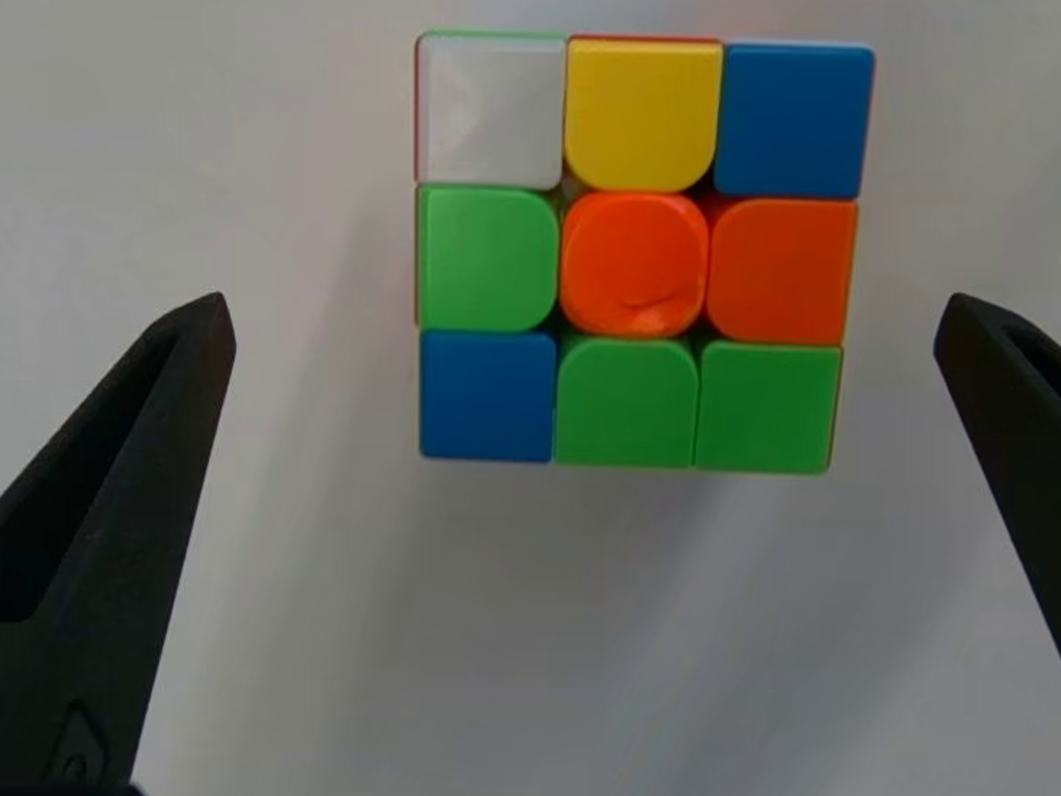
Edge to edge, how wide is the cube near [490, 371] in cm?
1.7

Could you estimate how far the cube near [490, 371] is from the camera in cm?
12.2

